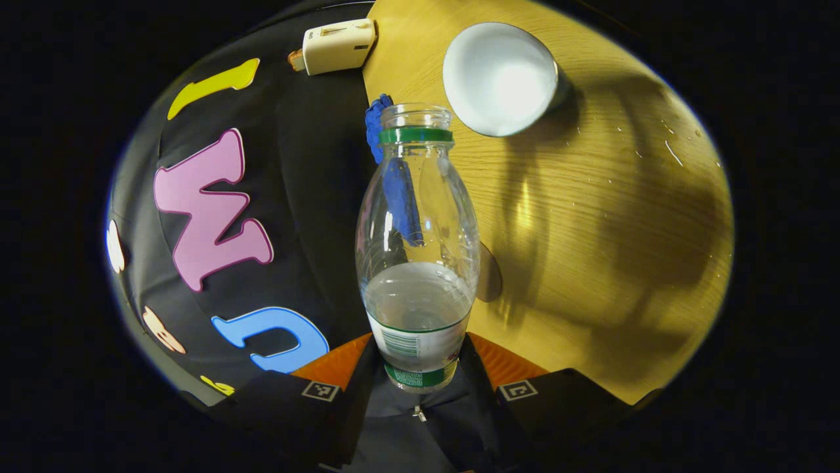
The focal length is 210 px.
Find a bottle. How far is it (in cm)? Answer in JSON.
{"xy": [418, 247], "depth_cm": 7.7}
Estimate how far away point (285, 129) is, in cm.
35.2
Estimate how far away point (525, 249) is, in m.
0.167
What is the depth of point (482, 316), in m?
0.284
